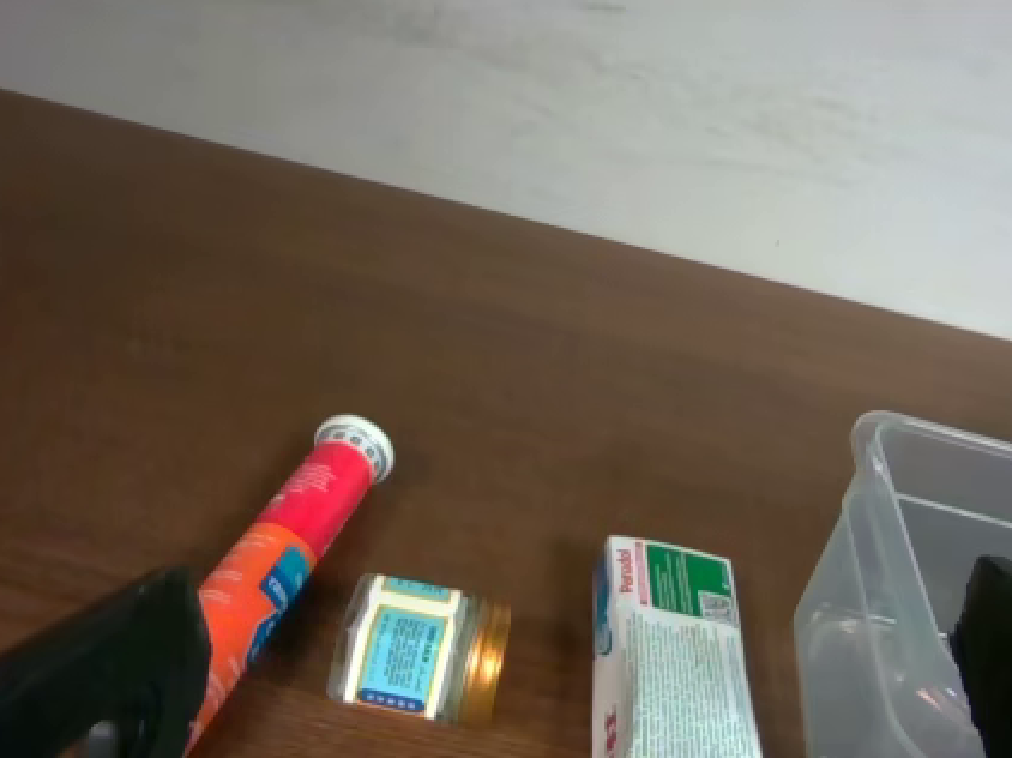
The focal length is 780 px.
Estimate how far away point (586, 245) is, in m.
0.607
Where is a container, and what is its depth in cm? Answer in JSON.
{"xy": [425, 634], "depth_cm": 23.9}
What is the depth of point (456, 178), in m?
0.613
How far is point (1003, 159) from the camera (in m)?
0.572
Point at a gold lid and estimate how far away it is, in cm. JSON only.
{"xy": [483, 665], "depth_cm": 23.9}
